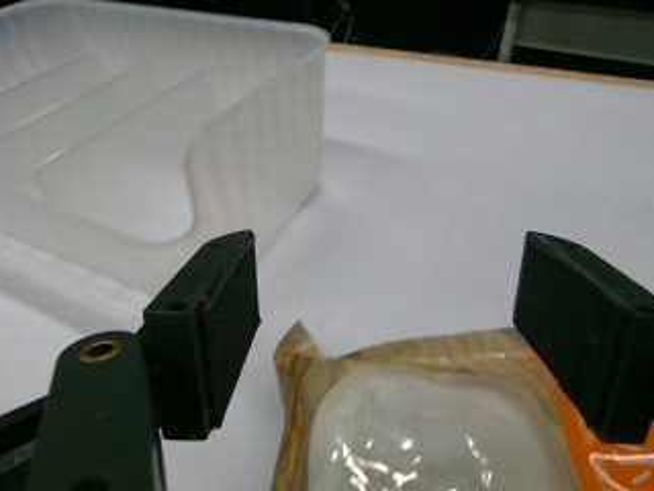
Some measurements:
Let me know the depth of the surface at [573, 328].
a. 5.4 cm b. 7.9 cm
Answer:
b. 7.9 cm
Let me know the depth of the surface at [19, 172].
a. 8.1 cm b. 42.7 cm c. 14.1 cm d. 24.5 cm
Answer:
d. 24.5 cm
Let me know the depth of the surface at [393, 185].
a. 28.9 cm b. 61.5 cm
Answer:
a. 28.9 cm
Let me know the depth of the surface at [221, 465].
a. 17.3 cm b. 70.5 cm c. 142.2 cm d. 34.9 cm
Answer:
a. 17.3 cm
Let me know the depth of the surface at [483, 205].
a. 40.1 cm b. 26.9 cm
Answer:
b. 26.9 cm
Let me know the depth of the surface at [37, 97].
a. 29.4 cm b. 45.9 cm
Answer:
a. 29.4 cm
